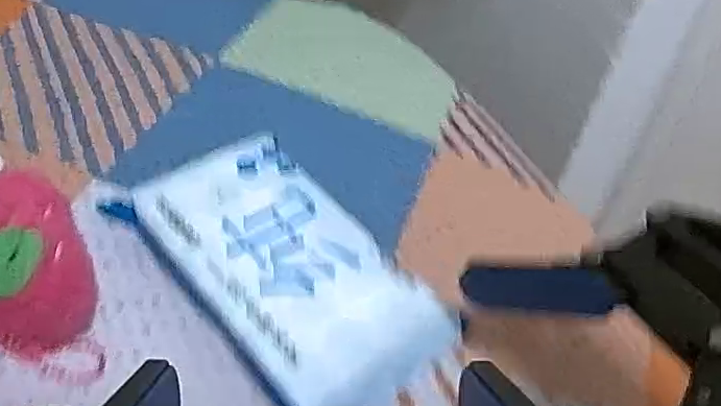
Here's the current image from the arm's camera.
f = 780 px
**If I want to set a napkin beside the blue-white tissue pack on the side facing the pink strawberry plush, which side of the blue-white tissue pack is that in the image, left or right?
A) right
B) left**
B

**Of the pink strawberry plush or the blue-white tissue pack, which one would someone be wrong to call the one on the right in this photo?
A) the pink strawberry plush
B) the blue-white tissue pack**
A

